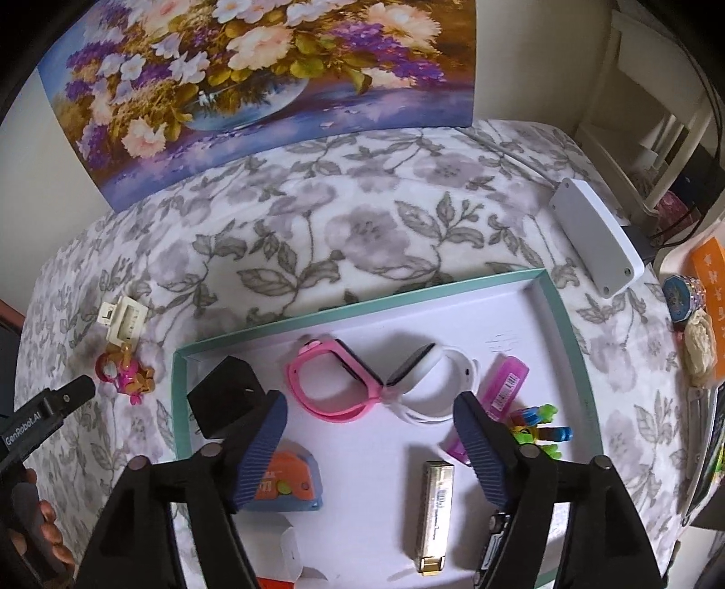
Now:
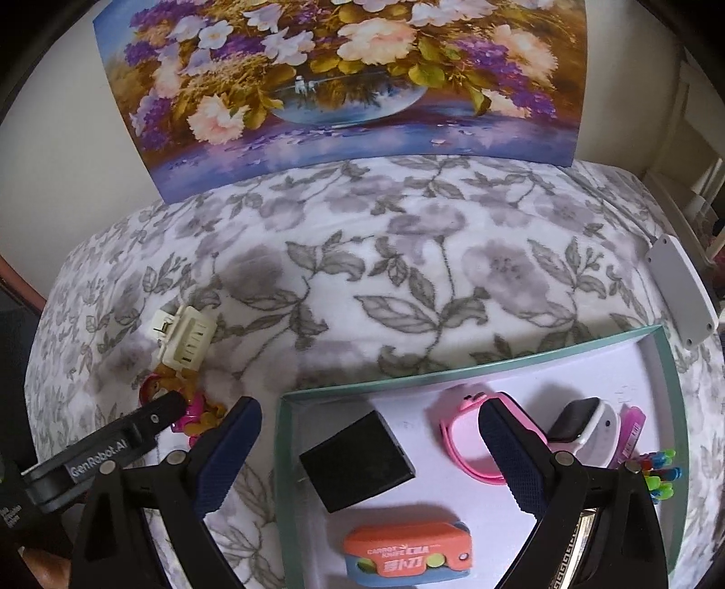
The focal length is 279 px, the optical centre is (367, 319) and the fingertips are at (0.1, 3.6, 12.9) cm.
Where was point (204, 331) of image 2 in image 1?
[138, 314]
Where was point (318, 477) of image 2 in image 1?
[196, 410]
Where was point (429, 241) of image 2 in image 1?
[297, 217]
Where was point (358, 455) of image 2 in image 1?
[217, 391]
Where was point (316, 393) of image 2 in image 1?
[194, 347]
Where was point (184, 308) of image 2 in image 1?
[122, 298]
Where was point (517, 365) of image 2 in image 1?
[347, 314]
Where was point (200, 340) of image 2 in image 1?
[136, 321]
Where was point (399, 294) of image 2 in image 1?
[269, 265]
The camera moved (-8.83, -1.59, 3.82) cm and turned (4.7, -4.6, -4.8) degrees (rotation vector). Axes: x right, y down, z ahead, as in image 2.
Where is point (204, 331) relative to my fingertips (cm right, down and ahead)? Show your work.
In image 1: (138, 314)
Lens distortion: too large to triangulate
Estimated depth: about 20.3 cm
Right of the camera: about -13.5 cm
Down from the camera: about 1.0 cm
Offset = (right, down, depth) - fingertips = (-13.5, 1.0, 20.3) - (0.1, 3.6, 12.9) = (-13.6, -2.6, 7.4) cm
Between the fingers? no
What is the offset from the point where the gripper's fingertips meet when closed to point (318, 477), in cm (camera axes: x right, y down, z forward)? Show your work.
In image 1: (196, 410)
Lens distortion: too large to triangulate
Estimated depth: about 13.1 cm
Right of the camera: about -2.6 cm
Down from the camera: about 8.5 cm
Offset = (right, down, depth) - fingertips = (-2.6, 8.5, 13.1) - (0.1, 3.6, 12.9) = (-2.7, 4.9, 0.2) cm
Between the fingers? no
